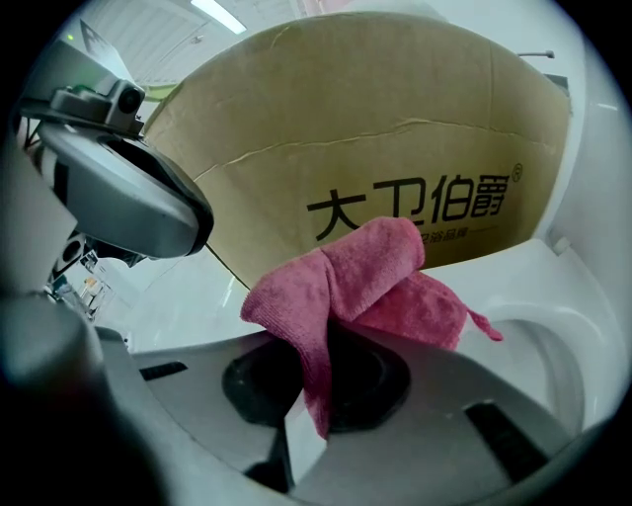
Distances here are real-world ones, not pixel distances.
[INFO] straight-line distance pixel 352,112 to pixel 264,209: 16.3 cm
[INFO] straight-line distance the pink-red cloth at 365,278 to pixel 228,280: 36.3 cm
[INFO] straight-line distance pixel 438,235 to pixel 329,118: 24.4 cm
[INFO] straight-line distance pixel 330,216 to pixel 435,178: 15.6 cm
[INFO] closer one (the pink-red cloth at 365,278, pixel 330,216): the pink-red cloth at 365,278
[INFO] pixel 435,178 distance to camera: 15.8 cm
